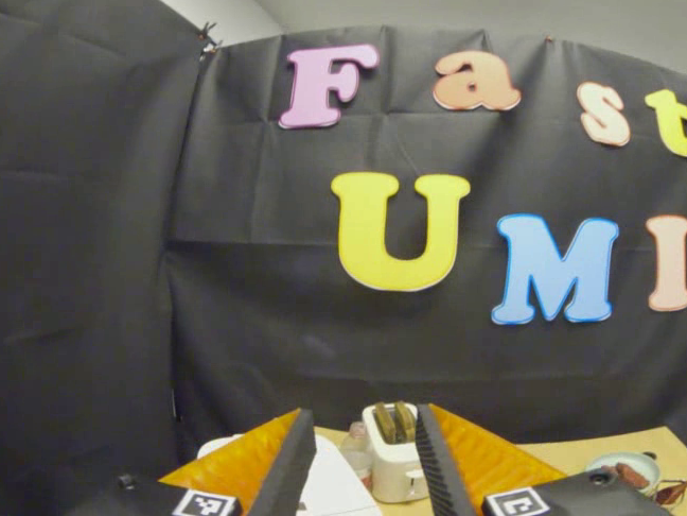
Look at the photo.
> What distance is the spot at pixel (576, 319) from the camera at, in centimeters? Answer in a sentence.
The spot at pixel (576, 319) lies at roughly 74.4 cm from the camera.
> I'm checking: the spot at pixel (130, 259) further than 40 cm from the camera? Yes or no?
Yes
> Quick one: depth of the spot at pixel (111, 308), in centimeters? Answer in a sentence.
From the lens, the spot at pixel (111, 308) is about 76.8 cm away.
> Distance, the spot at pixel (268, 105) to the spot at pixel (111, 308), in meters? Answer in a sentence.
The real-world distance between the spot at pixel (268, 105) and the spot at pixel (111, 308) is approximately 0.853 m.
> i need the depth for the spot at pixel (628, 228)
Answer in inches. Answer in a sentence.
The spot at pixel (628, 228) has a depth from the camera of 26.8 in.
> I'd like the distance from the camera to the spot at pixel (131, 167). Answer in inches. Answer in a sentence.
The estimated depth of the spot at pixel (131, 167) from the camera is 33.3 in.
